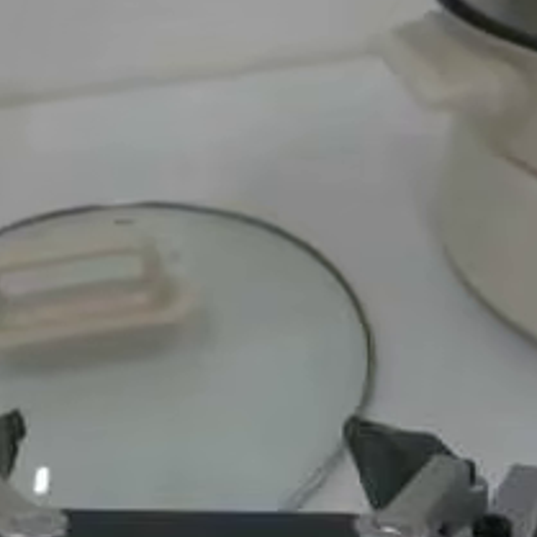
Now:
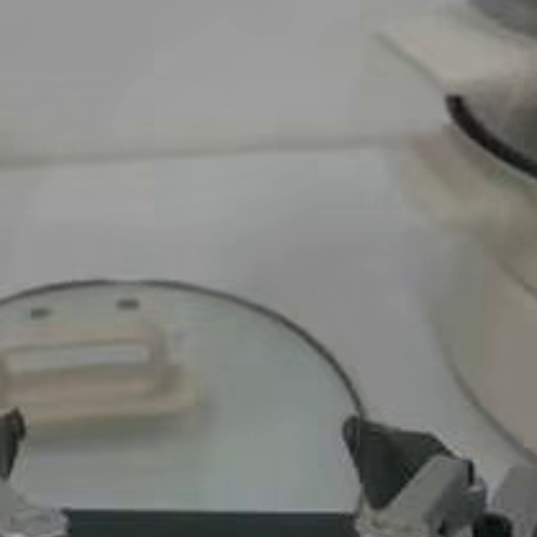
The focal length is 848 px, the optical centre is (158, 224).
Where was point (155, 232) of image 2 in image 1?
[145, 157]
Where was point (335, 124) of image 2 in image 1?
[322, 40]
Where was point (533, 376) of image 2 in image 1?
[533, 259]
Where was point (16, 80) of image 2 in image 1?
out of view
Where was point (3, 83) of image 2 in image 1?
out of view
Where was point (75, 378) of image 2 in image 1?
[70, 296]
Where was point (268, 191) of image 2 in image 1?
[258, 110]
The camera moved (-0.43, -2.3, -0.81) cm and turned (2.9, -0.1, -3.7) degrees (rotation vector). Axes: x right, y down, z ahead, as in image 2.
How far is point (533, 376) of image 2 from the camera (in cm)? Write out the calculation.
In image 1: (533, 259)
Lens distortion: small
Without the rotation = (533, 259) rotated by (-2.9, 0.1, 3.7) degrees = (532, 326)
Shift in y = 326 − 376 = -50 px
Pixels from centre = 326 − 224 = 102 px
Depth = (focal length × move down − pixels from centre × move ahead) ÷ shift = (848 × (-2.3) − 102 × (-0.81)) ÷ (-50) = (-1950.4 − (-82.62)) ÷ (-50) = -1867.78 ÷ (-50) = 37.4 cm
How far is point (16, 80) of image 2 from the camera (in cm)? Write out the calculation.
In image 1: out of view, so can't triangulate
Estimated depth ≈ 71.2 cm
